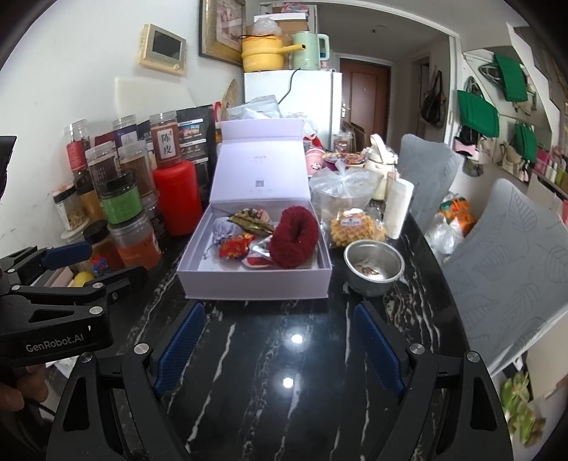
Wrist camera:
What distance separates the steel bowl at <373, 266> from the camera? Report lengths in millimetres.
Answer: Approx. 351mm.
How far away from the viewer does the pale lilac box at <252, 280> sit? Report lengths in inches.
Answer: Approx. 11.6in.
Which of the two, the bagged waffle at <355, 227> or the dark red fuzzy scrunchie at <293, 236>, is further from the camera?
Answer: The bagged waffle.
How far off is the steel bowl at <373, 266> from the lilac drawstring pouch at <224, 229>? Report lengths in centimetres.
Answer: Approx. 27.1cm.
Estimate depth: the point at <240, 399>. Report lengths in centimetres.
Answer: Approx. 19.5cm.
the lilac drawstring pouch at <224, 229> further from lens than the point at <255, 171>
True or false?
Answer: False.
